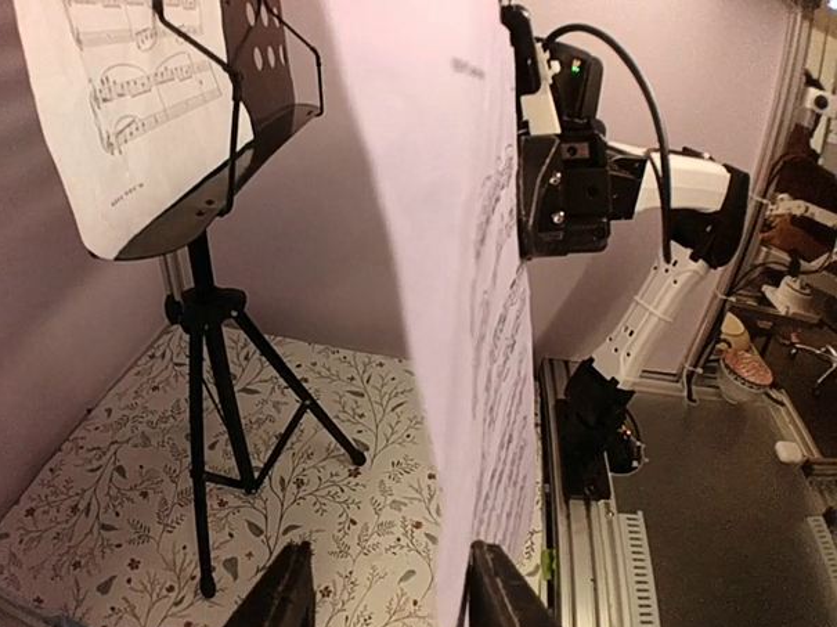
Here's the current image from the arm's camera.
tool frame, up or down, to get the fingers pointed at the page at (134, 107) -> up
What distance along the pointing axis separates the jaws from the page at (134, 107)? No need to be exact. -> 14cm
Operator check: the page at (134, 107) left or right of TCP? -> left
